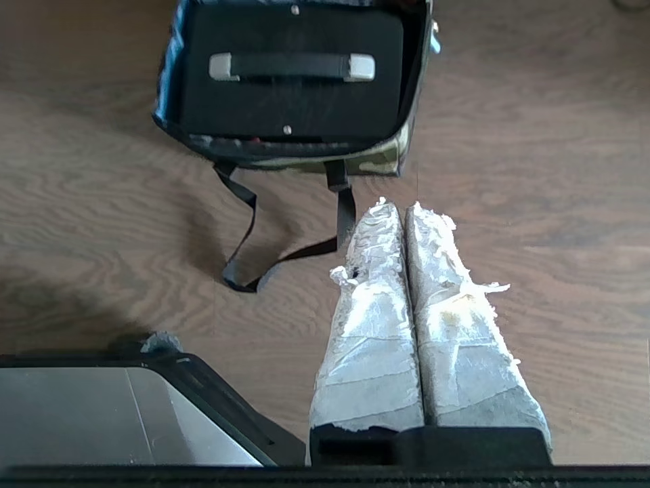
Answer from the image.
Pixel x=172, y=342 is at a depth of 63.3 centimetres.
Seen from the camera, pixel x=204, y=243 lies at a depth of 67.5 centimetres.
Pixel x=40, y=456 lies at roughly 42.0 centimetres from the camera.
